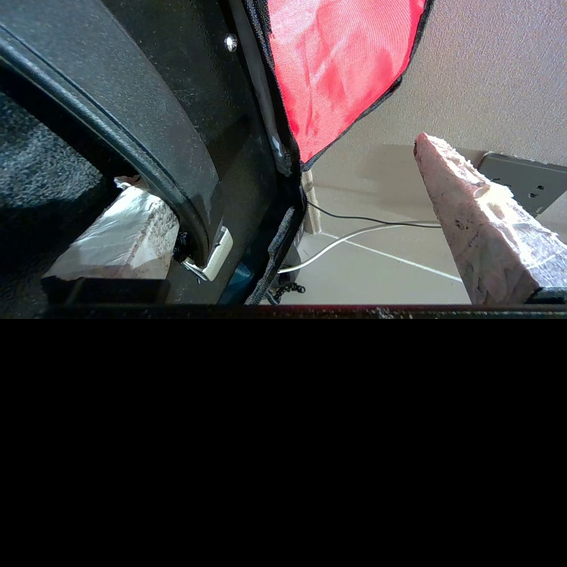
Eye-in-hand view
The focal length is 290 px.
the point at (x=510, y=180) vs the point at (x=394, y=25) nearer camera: The point at (x=394, y=25).
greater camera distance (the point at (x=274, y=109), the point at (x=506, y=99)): The point at (x=506, y=99).
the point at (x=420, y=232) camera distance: 57.1 cm.
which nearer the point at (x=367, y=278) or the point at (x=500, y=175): The point at (x=500, y=175).
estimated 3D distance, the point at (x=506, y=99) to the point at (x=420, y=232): 34.7 cm.
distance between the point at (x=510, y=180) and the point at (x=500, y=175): 1.5 cm.
